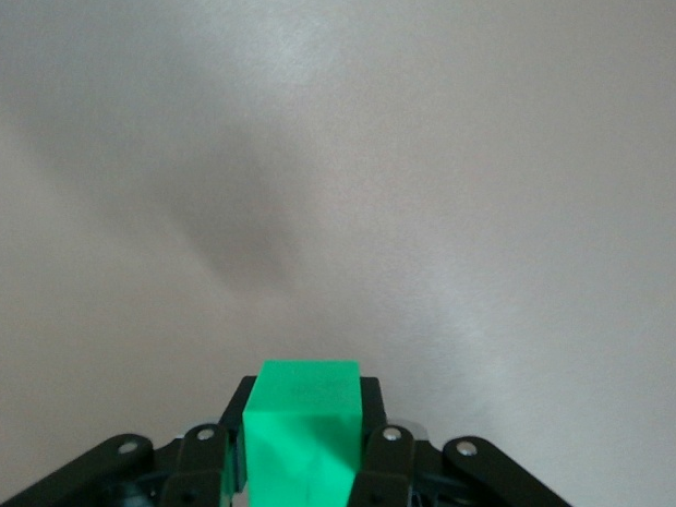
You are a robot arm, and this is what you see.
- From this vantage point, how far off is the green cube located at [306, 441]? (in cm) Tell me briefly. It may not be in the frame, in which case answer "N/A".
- The green cube located at [306, 441] lies at roughly 12.5 centimetres from the camera.
